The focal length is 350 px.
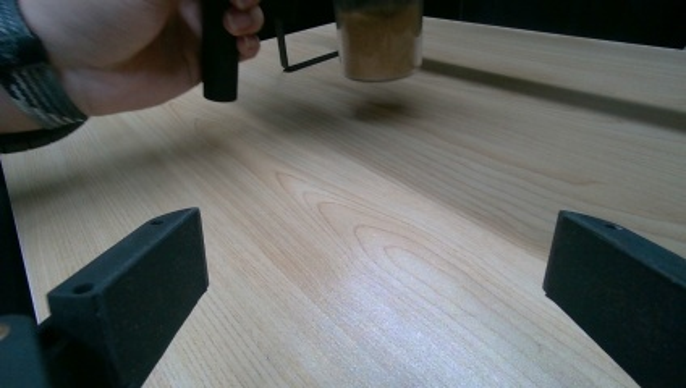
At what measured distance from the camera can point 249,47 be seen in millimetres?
253

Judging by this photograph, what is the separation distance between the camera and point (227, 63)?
0.253 metres

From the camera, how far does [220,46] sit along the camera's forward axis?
9.65 inches

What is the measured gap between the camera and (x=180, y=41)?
0.241m
